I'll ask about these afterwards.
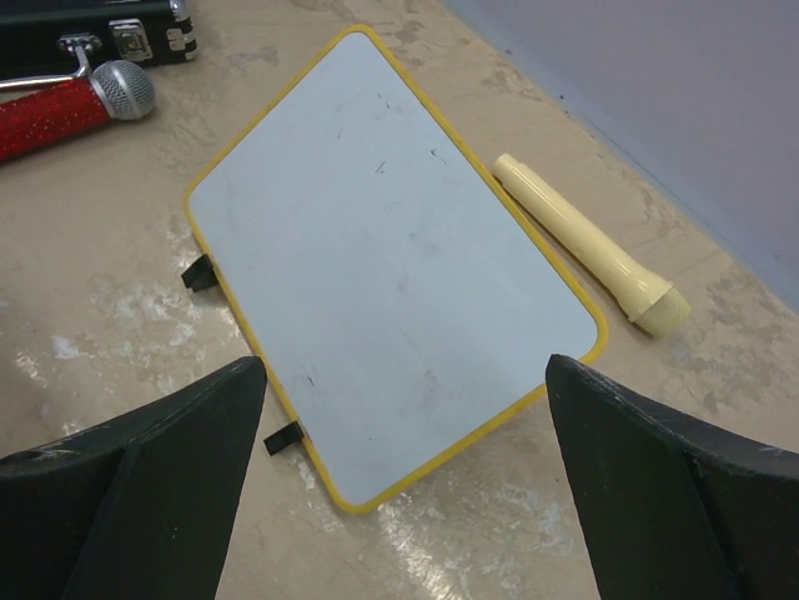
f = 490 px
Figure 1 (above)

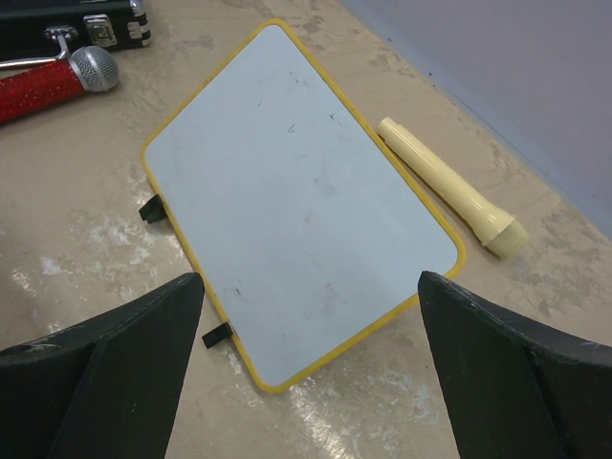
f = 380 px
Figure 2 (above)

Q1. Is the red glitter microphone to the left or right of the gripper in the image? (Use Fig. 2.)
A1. Left

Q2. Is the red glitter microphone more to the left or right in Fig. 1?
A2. Left

